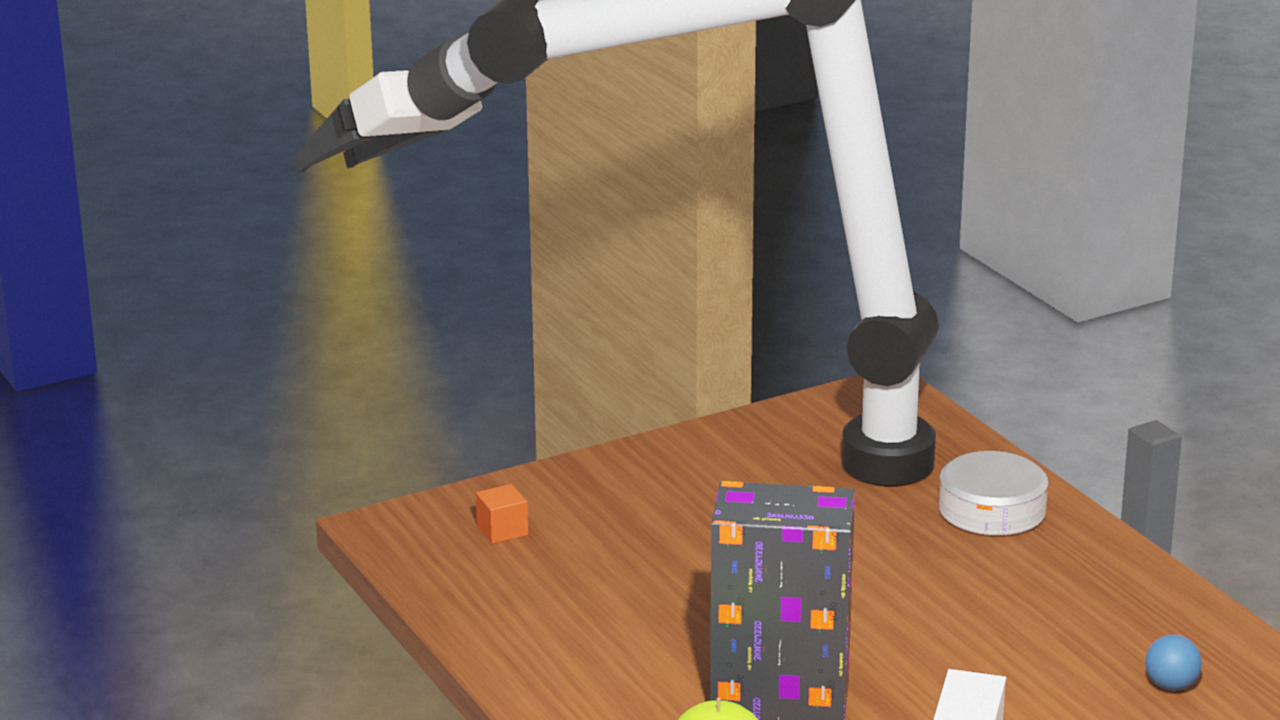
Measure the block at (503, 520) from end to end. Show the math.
Physical size ≈ 4.1 cm
Edges: (496, 488), (508, 539)
Apparent size = √((508 − 496)² + (539 − 488)²) = 52 px
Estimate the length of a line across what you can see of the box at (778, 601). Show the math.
Physical size ≈ 9.5 cm
Edges: (711, 599), (850, 604)
Apparent size = √((850 − 711)² + (604 − 599)²) = 139 px
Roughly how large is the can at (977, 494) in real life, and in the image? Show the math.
Physical size ≈ 8.4 cm
Edges: (939, 494), (1046, 494)
Apparent size = 1046 − 939 = 107 px
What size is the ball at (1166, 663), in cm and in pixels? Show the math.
Physical size ≈ 3.9 cm
Edges: (1145, 663), (1201, 663)
Apparent size = 1201 − 1145 = 56 px
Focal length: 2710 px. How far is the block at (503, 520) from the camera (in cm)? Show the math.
Depth = focal length × physical size / apparent size = 2710 × 4.1 / 52 = 213.7 cm
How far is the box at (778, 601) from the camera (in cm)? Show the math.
Depth = focal length × physical size / apparent size = 2710 × 9.5 / 139 = 185.2 cm
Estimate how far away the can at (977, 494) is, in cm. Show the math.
Depth = focal length × physical size / apparent size = 2710 × 8.4 / 107 = 212.7 cm
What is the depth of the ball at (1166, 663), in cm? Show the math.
Depth = focal length × physical size / apparent size = 2710 × 3.9 / 56 = 188.7 cm
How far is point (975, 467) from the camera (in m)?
2.164
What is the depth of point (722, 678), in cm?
189.5
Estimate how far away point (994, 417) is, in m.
3.996
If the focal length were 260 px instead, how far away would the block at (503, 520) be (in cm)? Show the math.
Depth = focal length × physical size / apparent size = 260 × 4.1 / 52 = 20.5 cm
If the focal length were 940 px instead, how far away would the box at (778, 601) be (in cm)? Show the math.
Depth = focal length × physical size / apparent size = 940 × 9.5 / 139 = 64.2 cm
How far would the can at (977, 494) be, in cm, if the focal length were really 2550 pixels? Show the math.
Depth = focal length × physical size / apparent size = 2550 × 8.4 / 107 = 200.2 cm
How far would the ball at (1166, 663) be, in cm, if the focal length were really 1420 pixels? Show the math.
Depth = focal length × physical size / apparent size = 1420 × 3.9 / 56 = 98.9 cm
